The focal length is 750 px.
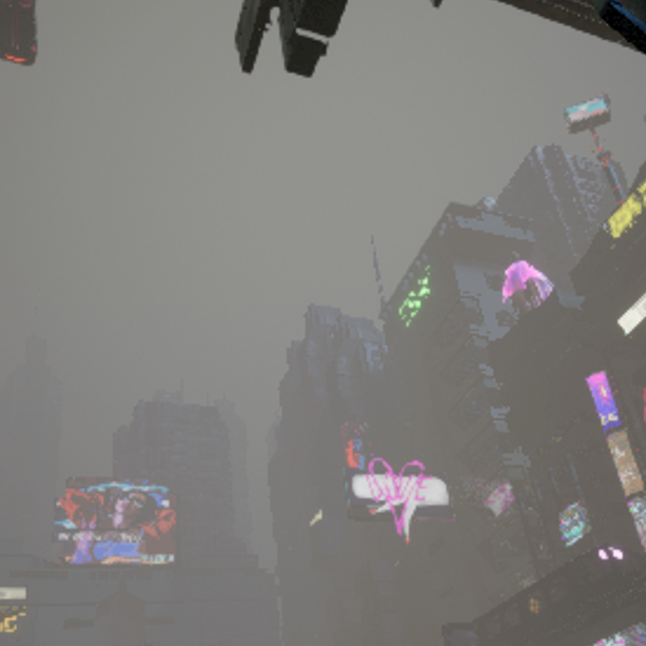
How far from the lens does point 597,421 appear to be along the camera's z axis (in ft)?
215

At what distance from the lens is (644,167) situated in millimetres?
60588

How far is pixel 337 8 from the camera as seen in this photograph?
519 inches

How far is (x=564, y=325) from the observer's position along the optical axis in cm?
6705

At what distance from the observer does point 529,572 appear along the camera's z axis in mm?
73998

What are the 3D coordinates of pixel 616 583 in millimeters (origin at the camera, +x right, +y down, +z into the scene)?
(17902, 15883, 42326)

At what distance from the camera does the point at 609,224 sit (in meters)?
63.5

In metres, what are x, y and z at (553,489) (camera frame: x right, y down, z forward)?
(20.26, 14.76, 62.51)

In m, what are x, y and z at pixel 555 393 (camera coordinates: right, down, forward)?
(21.48, 6.77, 66.74)

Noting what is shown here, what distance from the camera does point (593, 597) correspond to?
43.9 meters

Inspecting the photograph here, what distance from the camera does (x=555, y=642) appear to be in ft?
156

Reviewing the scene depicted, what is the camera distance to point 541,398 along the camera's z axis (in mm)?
68609
